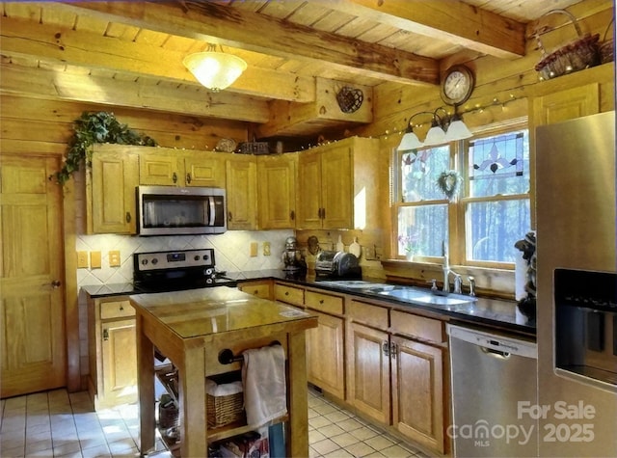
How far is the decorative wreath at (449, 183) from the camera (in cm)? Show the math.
Edges: (449, 170), (449, 200)
Physical size ~ 21.3 cm
Apparent size = 200 - 170 = 30 px
Focal length ~ 420 px
Distance = focal length * physical size / apparent size = 420 * 21.3 / 30 = 298.2 cm
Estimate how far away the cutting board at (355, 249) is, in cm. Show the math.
Edges: (355, 236), (355, 257)
Physical size ~ 18.8 cm
Apparent size = 257 - 236 = 21 px
Distance = focal length * physical size / apparent size = 420 * 18.8 / 21 = 376.0 cm
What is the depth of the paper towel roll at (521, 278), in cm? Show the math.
Edges: (520, 251), (518, 300)
Physical size ~ 27.1 cm
Apparent size = sqrt((520 - 518)**2 + (300 - 251)**2) = 49 px
Distance = focal length * physical size / apparent size = 420 * 27.1 / 49 = 232.3 cm
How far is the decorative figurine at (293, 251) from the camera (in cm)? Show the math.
Edges: (292, 236), (295, 269)
Physical size ~ 35.4 cm
Apparent size = sqrt((295 - 292)**2 + (269 - 236)**2) = 33 px
Distance = focal length * physical size / apparent size = 420 * 35.4 / 33 = 450.5 cm
